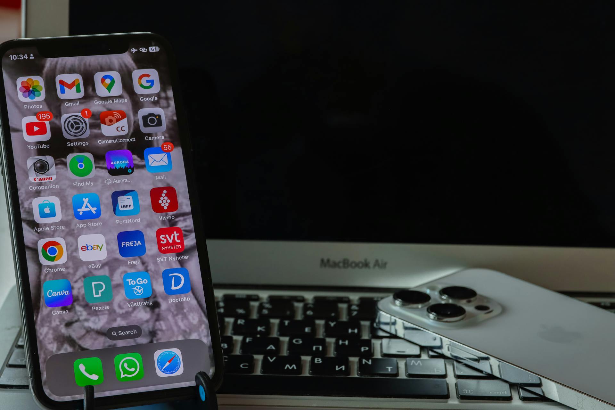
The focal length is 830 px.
Out of pixel (258, 137) and the apple logo at pixel (558, 334), which is closer in?
a) pixel (258, 137) b) the apple logo at pixel (558, 334)
b) the apple logo at pixel (558, 334)
Range to the camera lens at pixel (411, 298)?
a) 35 cm b) 7 cm c) 77 cm d) 16 cm
a) 35 cm
How much farther from the viewer is pixel (423, 114) than the keyboard key at pixel (335, 387)?
a) 3 cm b) 7 cm
b) 7 cm
Tell me the distance from the camera to pixel (582, 35).
a) 54 cm b) 78 cm c) 26 cm d) 37 cm
d) 37 cm
